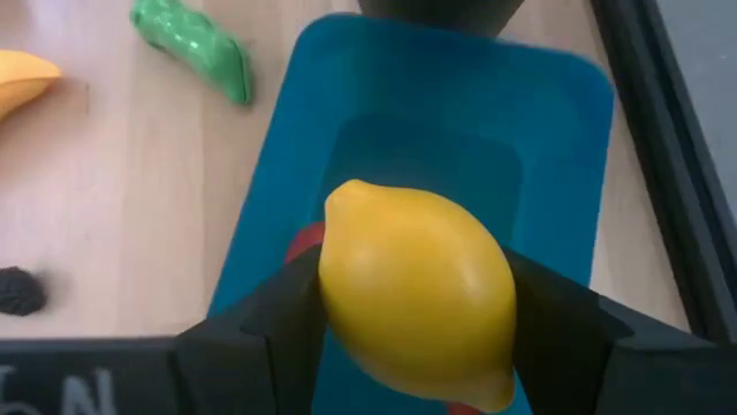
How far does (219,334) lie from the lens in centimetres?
5.4

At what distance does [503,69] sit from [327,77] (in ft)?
0.268

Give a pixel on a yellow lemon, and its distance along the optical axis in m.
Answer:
(417, 293), 0.077 m

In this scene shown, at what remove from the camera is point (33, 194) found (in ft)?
0.724

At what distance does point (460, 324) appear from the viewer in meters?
0.076

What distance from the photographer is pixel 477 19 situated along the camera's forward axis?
15.4 centimetres

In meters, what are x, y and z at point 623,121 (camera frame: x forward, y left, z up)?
(0.213, -0.147, 0.049)

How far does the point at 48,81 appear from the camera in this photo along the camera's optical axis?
0.739 ft

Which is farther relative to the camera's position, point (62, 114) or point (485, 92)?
point (62, 114)

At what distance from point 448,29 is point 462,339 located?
0.429ft

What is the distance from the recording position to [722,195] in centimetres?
18.4

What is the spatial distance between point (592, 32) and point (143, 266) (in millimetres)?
299

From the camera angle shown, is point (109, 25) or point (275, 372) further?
point (109, 25)

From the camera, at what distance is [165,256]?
210 millimetres

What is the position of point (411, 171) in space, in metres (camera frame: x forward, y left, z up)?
(0.213, -0.025, 0.020)

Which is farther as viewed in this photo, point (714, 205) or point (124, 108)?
point (124, 108)

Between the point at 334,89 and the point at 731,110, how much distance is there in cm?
21.8

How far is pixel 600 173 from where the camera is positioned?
0.470 ft
